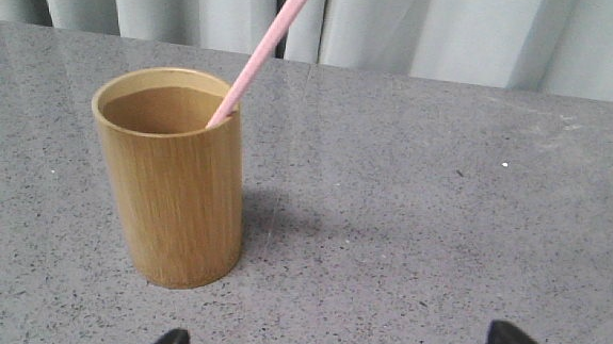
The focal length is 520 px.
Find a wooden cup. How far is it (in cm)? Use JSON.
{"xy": [174, 168], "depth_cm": 29.6}
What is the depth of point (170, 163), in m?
0.292
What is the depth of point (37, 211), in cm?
41.0
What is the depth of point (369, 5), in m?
0.606
